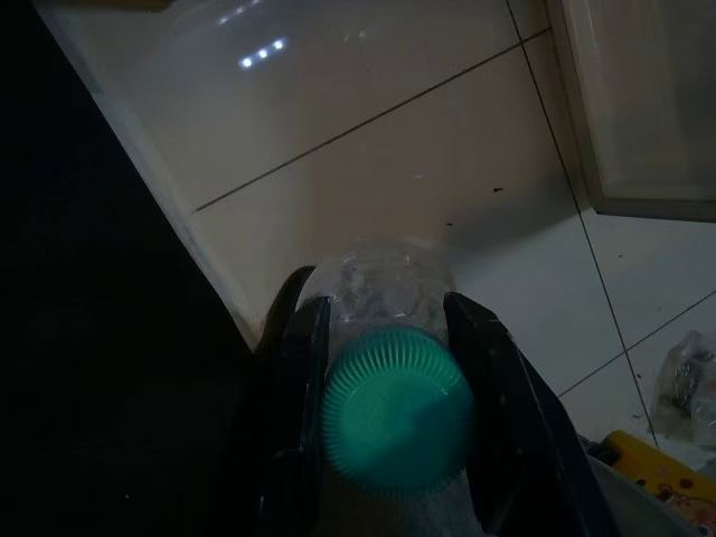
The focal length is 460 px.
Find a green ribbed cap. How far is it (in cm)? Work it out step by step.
Position in the image: (396, 418)
Edge pixels: (397, 327), (397, 498)
Size in pixels = 498 - 327 = 171 px
Actual size ≈ 2.9 cm
Distance from the camera = focal length · actual size / size in pixels = 460 · 2.9 / 171 = 7.8 cm
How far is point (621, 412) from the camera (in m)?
0.869
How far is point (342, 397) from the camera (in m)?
0.078
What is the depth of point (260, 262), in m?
0.670
